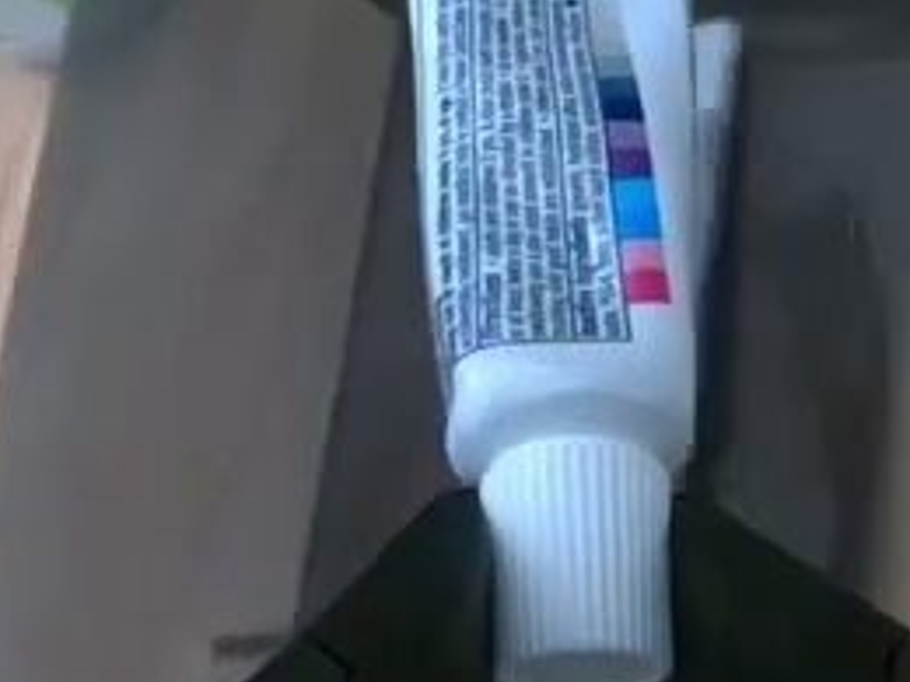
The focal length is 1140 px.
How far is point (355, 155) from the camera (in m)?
0.250
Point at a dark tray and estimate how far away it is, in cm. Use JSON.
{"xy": [183, 347], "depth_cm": 22.6}
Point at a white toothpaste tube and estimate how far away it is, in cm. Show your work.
Position in the image: (547, 173)
Endpoints: (428, 295), (694, 275)
Size in pixels = √((694 − 428)² + (295 − 275)²) = 267 px
Actual size ≈ 2.5 cm
Depth = focal length × actual size / size in pixels = 1140 × 2.5 / 267 = 10.7 cm
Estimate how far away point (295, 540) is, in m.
0.241
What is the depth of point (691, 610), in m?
0.087
